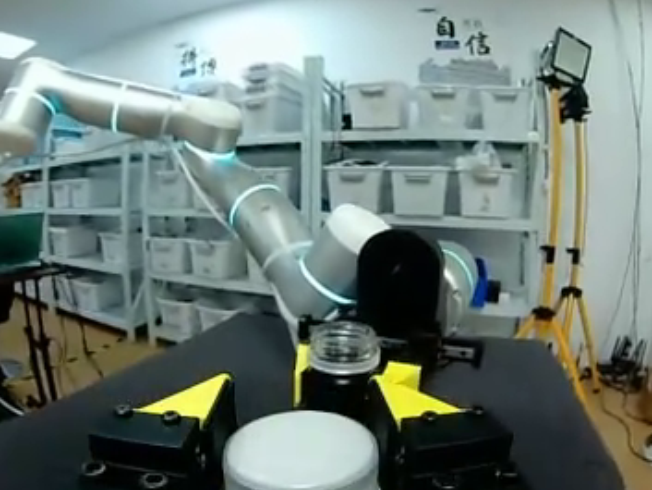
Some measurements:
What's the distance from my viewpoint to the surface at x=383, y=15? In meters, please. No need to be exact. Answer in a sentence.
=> The image puts the surface at x=383, y=15 at a depth of 2.2 m.
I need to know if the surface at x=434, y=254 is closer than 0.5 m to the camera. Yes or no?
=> Yes.
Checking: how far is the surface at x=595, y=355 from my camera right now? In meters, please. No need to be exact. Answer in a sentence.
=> The z-distance from the camera to the surface at x=595, y=355 is 2.0 m.
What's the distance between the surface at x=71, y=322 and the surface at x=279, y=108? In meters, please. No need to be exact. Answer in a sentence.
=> distance from the surface at x=71, y=322 to the surface at x=279, y=108 is roughly 2.3 m
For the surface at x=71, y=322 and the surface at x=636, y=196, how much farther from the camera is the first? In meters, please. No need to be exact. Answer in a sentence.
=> The surface at x=71, y=322 is more remote from the camera than the surface at x=636, y=196 by 0.7 m.
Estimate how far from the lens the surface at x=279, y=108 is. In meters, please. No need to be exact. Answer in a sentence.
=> Judging by eye, the surface at x=279, y=108 is 2.0 m from the camera.
